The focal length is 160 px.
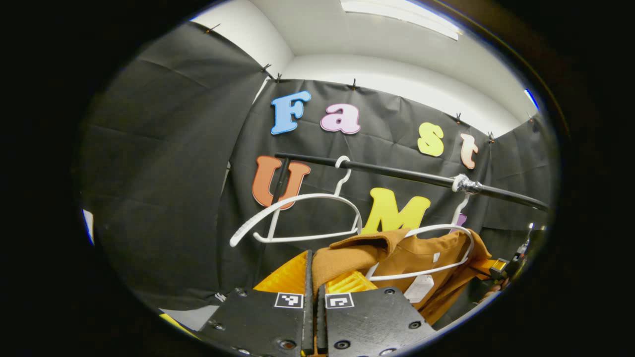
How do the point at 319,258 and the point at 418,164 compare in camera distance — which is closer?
the point at 319,258

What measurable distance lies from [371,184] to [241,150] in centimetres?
73.4

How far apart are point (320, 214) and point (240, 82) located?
0.989 metres

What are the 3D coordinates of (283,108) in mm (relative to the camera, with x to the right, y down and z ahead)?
(-214, -509, 867)

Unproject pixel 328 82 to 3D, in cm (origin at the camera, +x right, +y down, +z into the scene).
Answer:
(6.6, -75.6, 87.2)

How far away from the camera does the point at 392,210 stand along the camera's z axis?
661 mm

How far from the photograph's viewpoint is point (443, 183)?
0.607 ft

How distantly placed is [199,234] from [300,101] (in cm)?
107.9

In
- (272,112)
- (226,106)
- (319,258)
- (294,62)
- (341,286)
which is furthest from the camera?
(294,62)

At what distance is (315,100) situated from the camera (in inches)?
33.88

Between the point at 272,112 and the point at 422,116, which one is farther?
the point at 272,112

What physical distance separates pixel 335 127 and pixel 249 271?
3.543 feet

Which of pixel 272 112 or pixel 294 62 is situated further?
pixel 294 62

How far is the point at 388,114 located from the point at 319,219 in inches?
29.75

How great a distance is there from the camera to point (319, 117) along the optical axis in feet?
2.743

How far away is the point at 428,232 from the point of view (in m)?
0.612

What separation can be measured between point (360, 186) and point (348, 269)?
64.8 cm

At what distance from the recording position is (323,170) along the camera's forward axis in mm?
767

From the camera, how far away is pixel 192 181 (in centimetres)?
61.6

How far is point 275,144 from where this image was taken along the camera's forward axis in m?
0.856

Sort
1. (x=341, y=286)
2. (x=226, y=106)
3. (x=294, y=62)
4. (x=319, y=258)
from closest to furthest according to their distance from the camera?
1. (x=341, y=286)
2. (x=319, y=258)
3. (x=226, y=106)
4. (x=294, y=62)

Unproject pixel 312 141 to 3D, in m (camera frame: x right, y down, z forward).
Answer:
(-0.030, -0.245, 0.818)

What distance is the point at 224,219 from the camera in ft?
2.637
